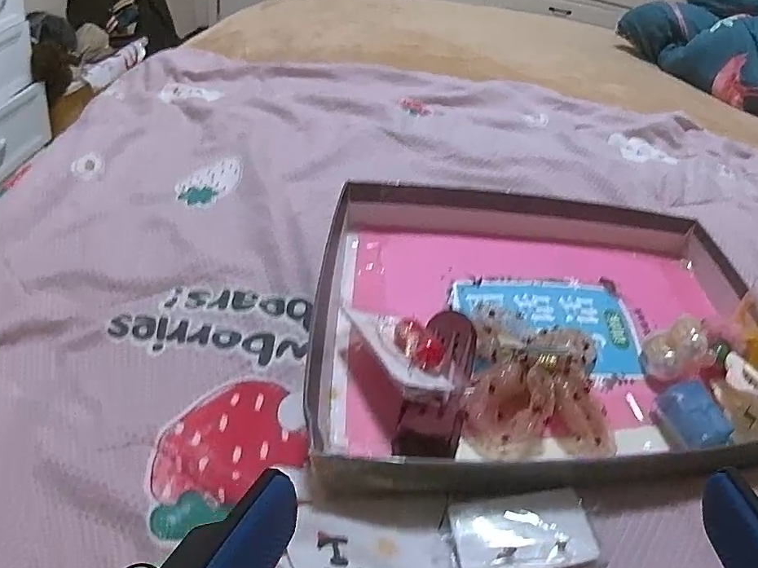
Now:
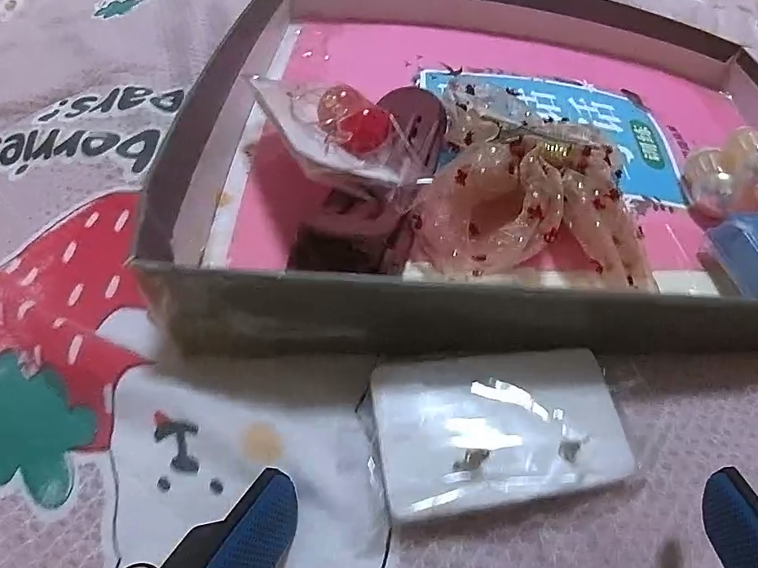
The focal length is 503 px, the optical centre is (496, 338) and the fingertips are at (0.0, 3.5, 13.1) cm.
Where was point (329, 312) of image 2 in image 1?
[422, 475]
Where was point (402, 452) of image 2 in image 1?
[468, 550]
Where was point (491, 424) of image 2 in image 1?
[516, 533]
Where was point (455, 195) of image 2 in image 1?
[488, 399]
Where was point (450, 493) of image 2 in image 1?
out of view
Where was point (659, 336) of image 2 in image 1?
[615, 477]
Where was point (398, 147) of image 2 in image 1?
[448, 357]
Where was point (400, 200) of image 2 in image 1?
[453, 400]
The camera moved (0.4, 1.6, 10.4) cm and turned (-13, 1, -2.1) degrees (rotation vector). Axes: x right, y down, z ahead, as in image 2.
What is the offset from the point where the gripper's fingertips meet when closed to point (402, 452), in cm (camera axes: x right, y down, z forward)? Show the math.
Match in image 1: (468, 550)
Lens distortion: small
Corrected for the turn = (468, 550) rotated by (13, -1, 2.1) degrees = (456, 424)
Shift in x = 456 - 402 = 54 px
Pixels from centre = 456 - 496 = -40 px
Depth = (focal length * move right - pixels from centre * move ahead) / shift = (503 * 0.4 - (-40) * 10.4) / 54 = (201.2 - (-416)) / 54 = 617.2 / 54 = 11.4 cm
Right of the camera = (x - centre x) * depth / focal length = (402 - 496) * 11.4 / 503 = -2.1 cm
Down from the camera = (y - centre y) * depth / focal length = (452 - 338) * 11.4 / 503 = 2.6 cm
Offset = (right, down, depth) - fingertips = (-2.1, 2.6, 11.4) - (0.0, 3.5, 13.1) = (-2.1, -0.9, -1.7) cm
Between the fingers? maybe
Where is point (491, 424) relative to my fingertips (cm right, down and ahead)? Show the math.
Match in image 1: (516, 533)
Lens distortion: too large to triangulate
Depth: about 12.4 cm
Right of the camera = (x - centre x) * depth / focal length = (491 - 496) * 12.4 / 503 = -0.1 cm
Down from the camera = (y - centre y) * depth / focal length = (424 - 338) * 12.4 / 503 = 2.1 cm
Offset = (right, down, depth) - fingertips = (-0.1, 2.1, 12.4) - (0.0, 3.5, 13.1) = (-0.1, -1.4, -0.7) cm
Between the fingers? maybe
